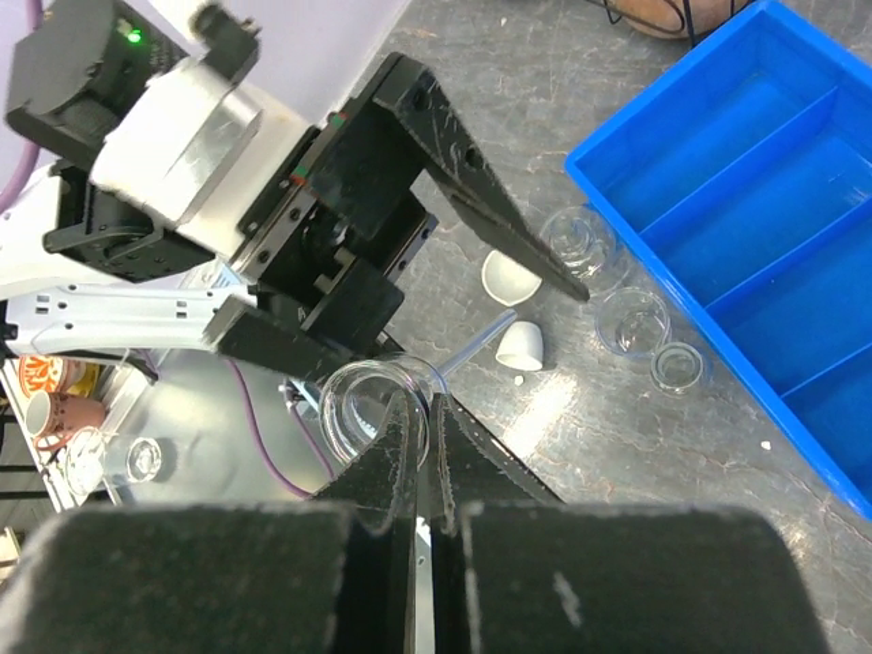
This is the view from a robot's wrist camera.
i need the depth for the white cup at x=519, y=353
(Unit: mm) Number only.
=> 496
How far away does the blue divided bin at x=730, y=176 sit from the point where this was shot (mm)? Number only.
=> 436
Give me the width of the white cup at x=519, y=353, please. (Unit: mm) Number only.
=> 41
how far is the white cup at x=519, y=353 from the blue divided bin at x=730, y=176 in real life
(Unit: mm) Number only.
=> 230
